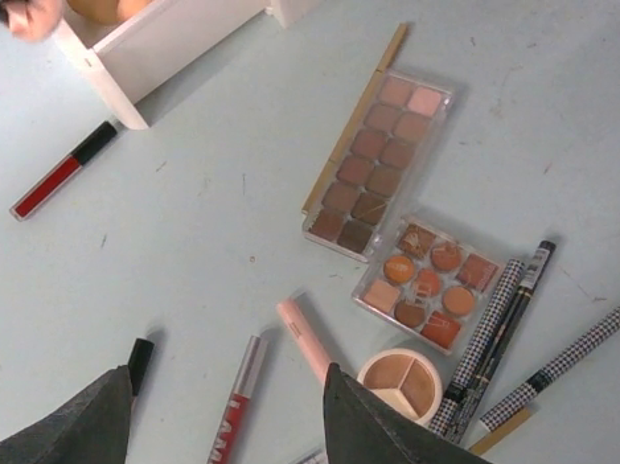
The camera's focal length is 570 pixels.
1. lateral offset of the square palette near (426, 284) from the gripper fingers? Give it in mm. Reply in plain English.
That's 124 millimeters to the right.
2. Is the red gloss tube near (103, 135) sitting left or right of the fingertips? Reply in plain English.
Hmm, left.
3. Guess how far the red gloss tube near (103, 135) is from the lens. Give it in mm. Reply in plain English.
436 millimeters from the camera.
